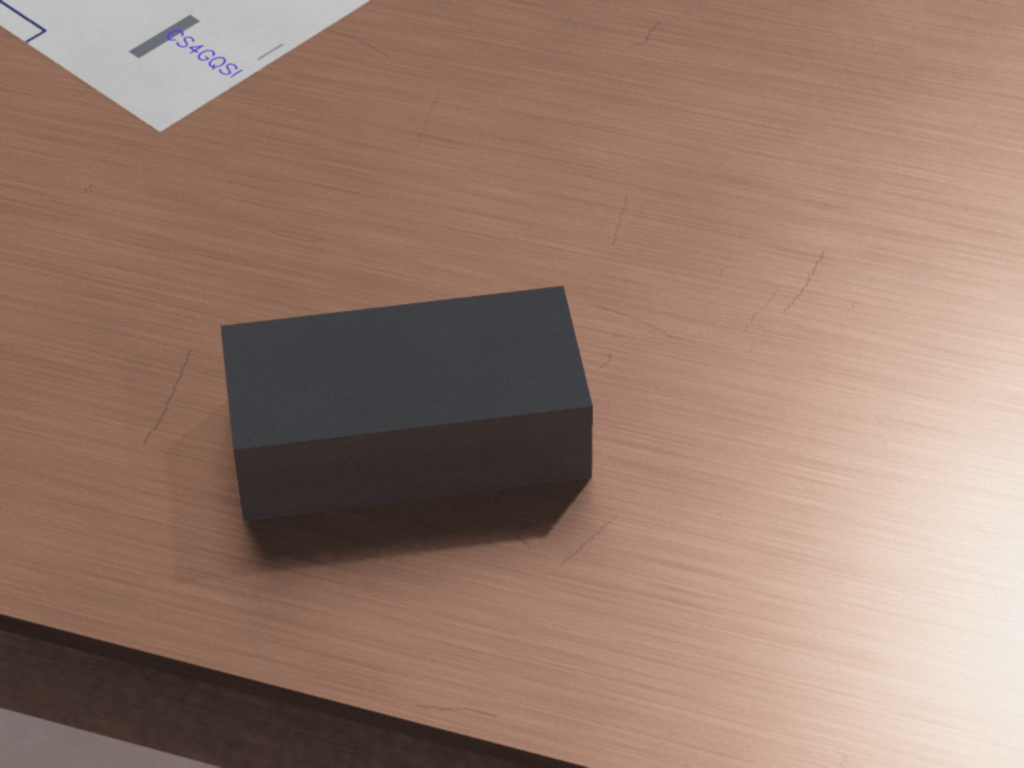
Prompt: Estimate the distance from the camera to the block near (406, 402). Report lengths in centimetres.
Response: 47

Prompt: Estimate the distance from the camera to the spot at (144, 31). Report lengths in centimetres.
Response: 59

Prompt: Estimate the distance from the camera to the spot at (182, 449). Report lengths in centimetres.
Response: 49

